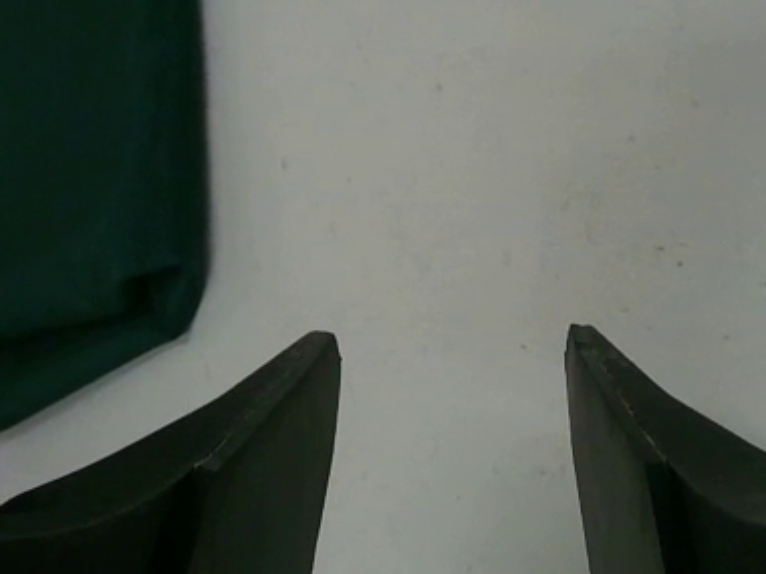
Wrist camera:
**Question:** how far left or right do the fingers have to go to be in line with the cloth @ (53, 99)
No need to be exact.
**Answer:** Left 21 centimeters.

**Question:** How far should the end effector advance along its axis to be level with the cloth @ (53, 99)? No need to be exact.
**Answer:** 23 centimeters.

